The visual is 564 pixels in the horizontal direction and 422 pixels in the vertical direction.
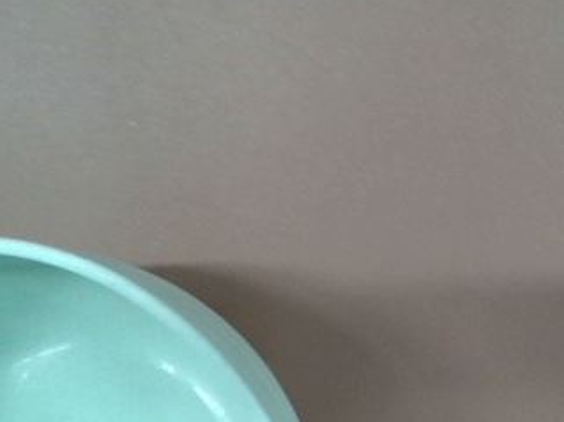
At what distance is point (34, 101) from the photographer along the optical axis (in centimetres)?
19.8

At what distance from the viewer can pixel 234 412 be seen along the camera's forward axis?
18.4 centimetres

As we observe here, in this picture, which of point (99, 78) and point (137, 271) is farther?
point (99, 78)

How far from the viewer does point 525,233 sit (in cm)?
18.0

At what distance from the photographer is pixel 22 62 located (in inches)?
7.77

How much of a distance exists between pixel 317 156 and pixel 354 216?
0.75 inches

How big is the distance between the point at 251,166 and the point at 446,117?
5.4cm

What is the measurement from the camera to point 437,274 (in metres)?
0.184

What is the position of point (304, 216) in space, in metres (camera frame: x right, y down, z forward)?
(0.007, 0.002, 0.189)

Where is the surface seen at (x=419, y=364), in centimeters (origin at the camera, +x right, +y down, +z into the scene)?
(3.9, 4.3, 18.6)

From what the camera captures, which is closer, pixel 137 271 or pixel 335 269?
pixel 137 271

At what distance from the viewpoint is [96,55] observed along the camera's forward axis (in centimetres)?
19.5

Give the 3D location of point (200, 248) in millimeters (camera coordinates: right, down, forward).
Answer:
(-22, 11, 193)

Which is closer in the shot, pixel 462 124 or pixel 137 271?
pixel 137 271

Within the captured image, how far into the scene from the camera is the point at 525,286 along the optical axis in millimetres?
181

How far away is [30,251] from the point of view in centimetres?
13.4

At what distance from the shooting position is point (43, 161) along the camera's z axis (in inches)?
7.80

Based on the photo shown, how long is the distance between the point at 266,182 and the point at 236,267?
0.082 ft

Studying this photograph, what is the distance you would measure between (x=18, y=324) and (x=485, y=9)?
0.145 m

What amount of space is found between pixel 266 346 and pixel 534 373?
76mm

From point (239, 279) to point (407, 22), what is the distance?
0.272 ft
